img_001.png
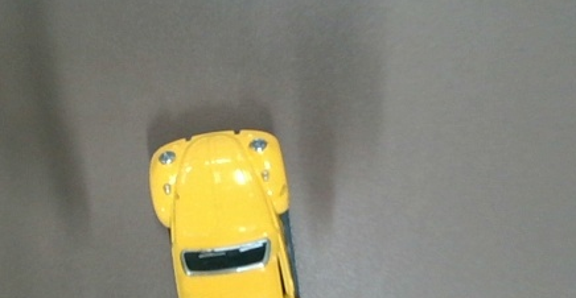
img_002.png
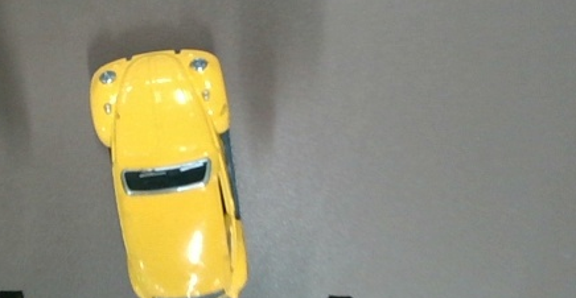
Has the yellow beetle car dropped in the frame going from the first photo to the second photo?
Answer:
No.
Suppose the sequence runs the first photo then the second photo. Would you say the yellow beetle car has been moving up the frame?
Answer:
Yes.
